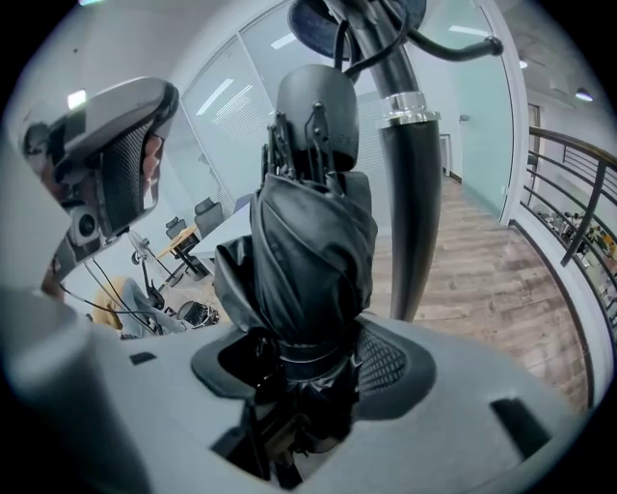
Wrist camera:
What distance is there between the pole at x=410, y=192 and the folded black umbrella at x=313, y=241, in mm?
96 millimeters.
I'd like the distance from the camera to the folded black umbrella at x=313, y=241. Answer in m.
0.056 meters.
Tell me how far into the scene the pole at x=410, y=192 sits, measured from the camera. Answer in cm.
9.8 centimeters.
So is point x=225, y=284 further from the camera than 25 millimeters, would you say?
Yes.
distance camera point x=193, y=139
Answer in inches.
51.6 inches.
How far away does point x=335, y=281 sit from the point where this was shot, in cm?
5.9 centimeters.
